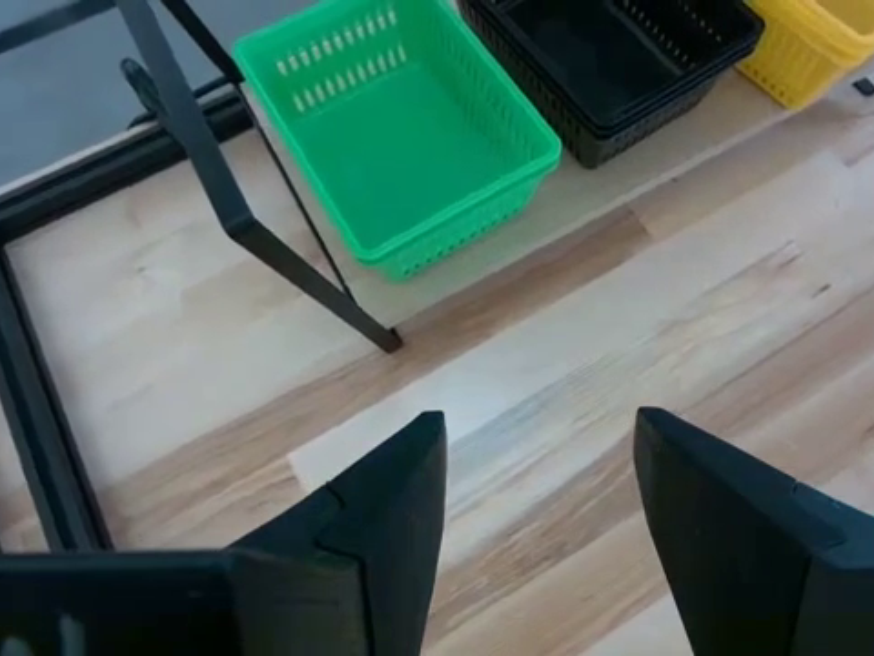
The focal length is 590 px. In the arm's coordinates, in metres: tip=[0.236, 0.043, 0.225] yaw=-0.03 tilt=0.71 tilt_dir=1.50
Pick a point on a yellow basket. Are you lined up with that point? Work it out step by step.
Yellow basket: pixel (825, 35)
Going straight down, the gripper lands at: (491, 516)
Offset right in the picture ~ 0.174 m
Offset up in the picture ~ 0.234 m
Picture right, in the arm's axes = (cos(yaw), sin(yaw)) = (cos(-0.03), sin(-0.03)) = (1.000, -0.030)
Picture up, in the arm's axes = (-sin(yaw), cos(yaw)) = (0.030, 1.000)
Move = offset right * picture right + offset up * picture up = 0.174 * (1.000, -0.030) + 0.234 * (0.030, 1.000) = (0.181, 0.229) m
New position = tip + move = (0.236, 0.043) + (0.181, 0.229) = (0.417, 0.272) m
Length of the move = sqrt(0.181**2 + 0.229**2) = 0.292 m
Lined up (within 0.02 m)? 0.292 >= 0.02, so no
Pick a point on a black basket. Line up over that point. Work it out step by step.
Black basket: pixel (614, 62)
Going straight down, the gripper lands at: (491, 516)
Offset right in the picture ~ 0.080 m
Offset up in the picture ~ 0.278 m
Picture right, in the arm's axes = (cos(yaw), sin(yaw)) = (cos(-0.03), sin(-0.03)) = (1.000, -0.030)
Picture up, in the arm's axes = (-sin(yaw), cos(yaw)) = (0.030, 1.000)
Move = offset right * picture right + offset up * picture up = 0.080 * (1.000, -0.030) + 0.278 * (0.030, 1.000) = (0.088, 0.276) m
New position = tip + move = (0.236, 0.043) + (0.088, 0.276) = (0.324, 0.319) m
Length of the move = sqrt(0.088**2 + 0.276**2) = 0.290 m
Lined up before moving (within 0.02 m)? 0.290 >= 0.02, so no
